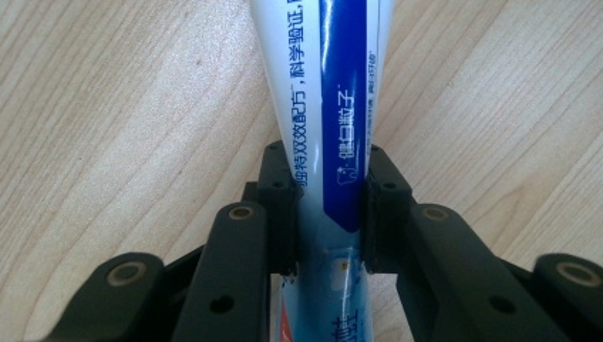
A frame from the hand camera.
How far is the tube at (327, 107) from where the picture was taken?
7.3 centimeters
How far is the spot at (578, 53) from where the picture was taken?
11.8 centimeters
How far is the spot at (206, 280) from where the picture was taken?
5.5 centimeters
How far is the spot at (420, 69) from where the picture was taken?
11.4 centimeters
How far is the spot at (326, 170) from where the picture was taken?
7.7 centimeters
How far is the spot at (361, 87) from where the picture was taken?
7.2 centimeters
